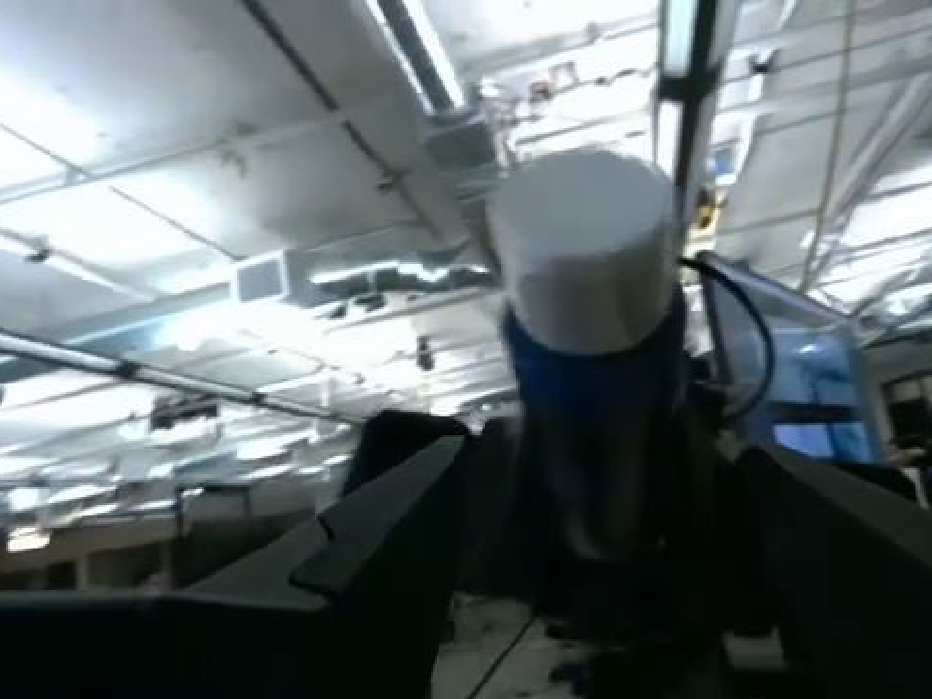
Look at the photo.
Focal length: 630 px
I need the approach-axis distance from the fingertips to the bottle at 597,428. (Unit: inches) 0.3
